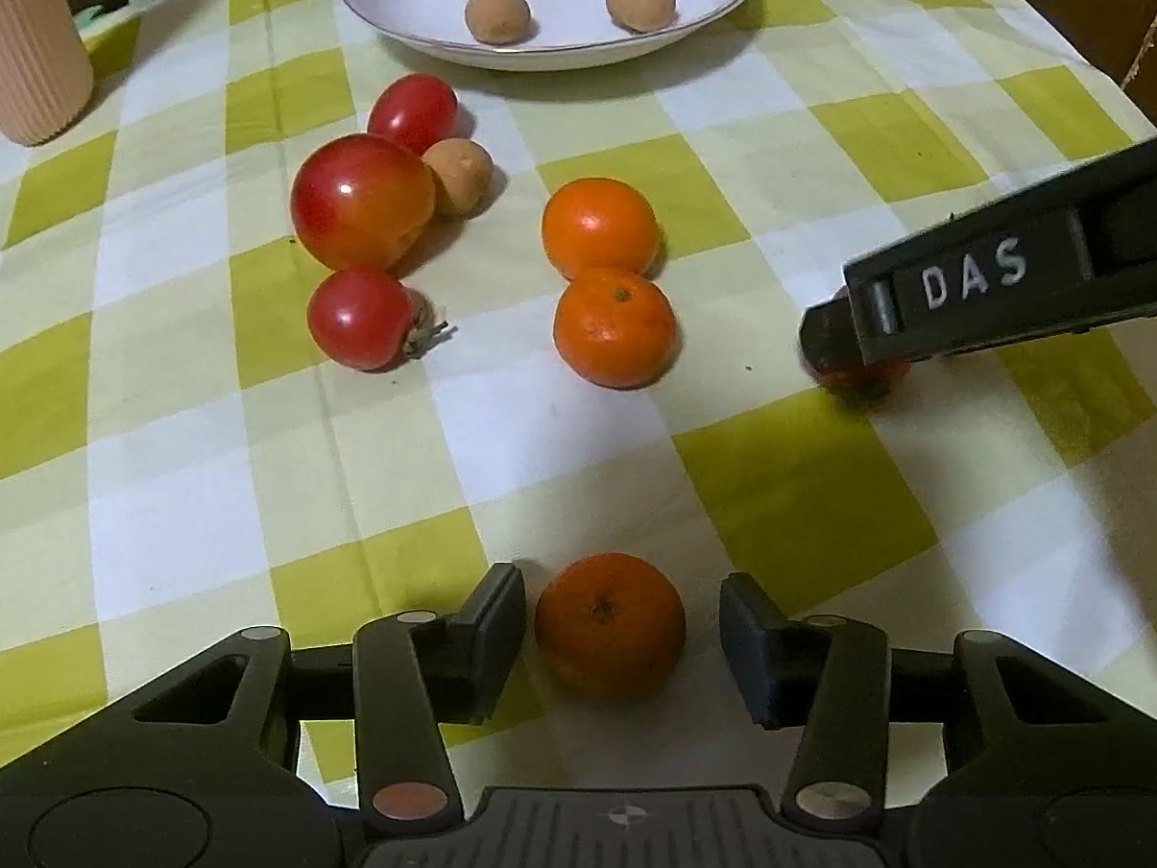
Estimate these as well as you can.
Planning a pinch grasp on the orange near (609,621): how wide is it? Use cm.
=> 3.1 cm
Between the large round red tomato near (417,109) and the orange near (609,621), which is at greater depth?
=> It's the large round red tomato.
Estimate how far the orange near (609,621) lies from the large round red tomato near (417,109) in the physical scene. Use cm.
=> Roughly 17.8 cm in a straight line.
